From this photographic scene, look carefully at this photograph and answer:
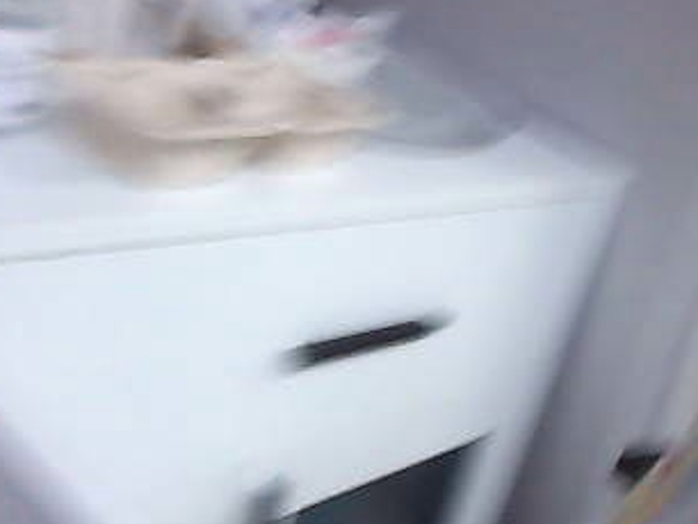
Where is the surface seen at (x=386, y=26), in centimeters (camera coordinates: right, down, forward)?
(3.8, -23.5, 104.0)

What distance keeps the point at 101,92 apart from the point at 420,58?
0.487 m

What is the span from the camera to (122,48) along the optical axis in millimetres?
690

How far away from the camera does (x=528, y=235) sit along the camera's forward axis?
0.867 meters

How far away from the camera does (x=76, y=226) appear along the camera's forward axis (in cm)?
55.3

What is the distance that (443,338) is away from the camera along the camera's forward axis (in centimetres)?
85.1

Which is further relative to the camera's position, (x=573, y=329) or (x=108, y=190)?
(x=573, y=329)

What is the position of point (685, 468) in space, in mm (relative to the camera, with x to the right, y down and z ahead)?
(92, 57, 274)

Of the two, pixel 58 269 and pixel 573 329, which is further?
pixel 573 329

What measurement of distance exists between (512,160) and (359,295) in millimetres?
204

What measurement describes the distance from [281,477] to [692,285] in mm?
398

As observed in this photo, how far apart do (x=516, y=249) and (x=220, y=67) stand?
1.002 feet

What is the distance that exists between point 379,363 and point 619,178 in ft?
0.955

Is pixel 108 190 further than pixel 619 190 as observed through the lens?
No

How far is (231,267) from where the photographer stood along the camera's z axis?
2.105 feet

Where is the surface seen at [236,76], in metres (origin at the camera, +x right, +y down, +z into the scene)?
(-0.070, -0.118, 0.681)

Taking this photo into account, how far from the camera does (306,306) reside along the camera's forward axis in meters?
0.711

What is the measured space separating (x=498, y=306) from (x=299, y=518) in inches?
9.54

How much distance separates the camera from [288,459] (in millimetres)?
782

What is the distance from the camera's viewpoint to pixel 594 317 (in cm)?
96.5

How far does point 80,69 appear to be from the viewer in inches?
24.28
